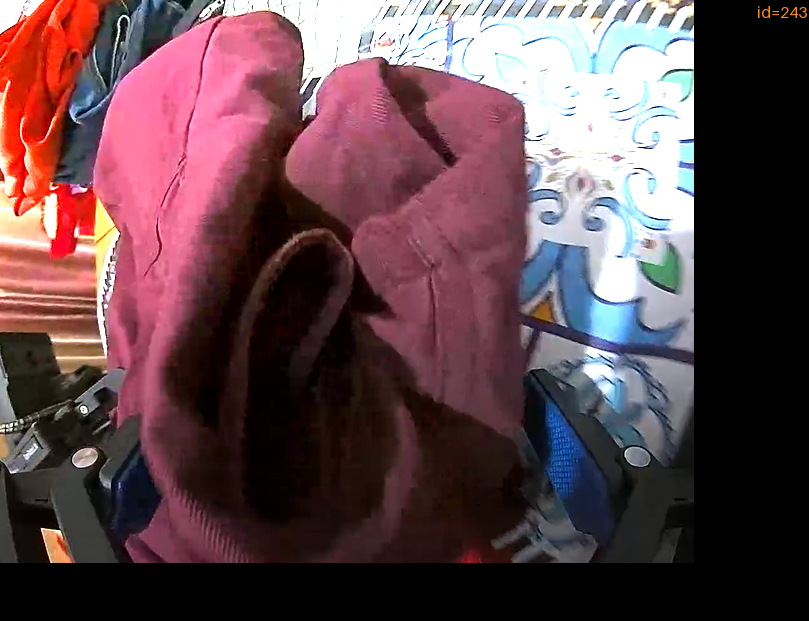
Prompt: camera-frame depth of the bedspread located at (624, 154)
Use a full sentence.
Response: The camera's distance to the bedspread located at (624, 154) comes out to 10.4 cm.

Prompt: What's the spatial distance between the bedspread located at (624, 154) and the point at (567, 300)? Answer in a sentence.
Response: From the bedspread located at (624, 154) to the point at (567, 300) it is 5.6 cm.

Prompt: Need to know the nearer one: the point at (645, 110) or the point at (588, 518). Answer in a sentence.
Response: Of the point at (645, 110) and the point at (588, 518), the lower depth value goes to the point at (588, 518).

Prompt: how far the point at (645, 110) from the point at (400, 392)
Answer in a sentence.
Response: The point at (400, 392) lies at a distance from the point at (645, 110) of about 12.6 cm.

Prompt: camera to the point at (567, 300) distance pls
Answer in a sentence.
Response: The camera sees the point at (567, 300) at a depth of 11.8 cm.

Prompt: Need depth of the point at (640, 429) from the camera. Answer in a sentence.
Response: The z-distance from the camera to the point at (640, 429) is 9.6 cm.

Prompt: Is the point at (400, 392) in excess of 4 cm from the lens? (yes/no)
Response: Yes

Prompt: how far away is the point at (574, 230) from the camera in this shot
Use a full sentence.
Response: The camera's distance to the point at (574, 230) comes out to 11.7 cm.

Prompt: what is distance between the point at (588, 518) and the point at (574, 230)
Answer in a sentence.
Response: As the crow flies, the point at (588, 518) to the point at (574, 230) is 9.2 cm.

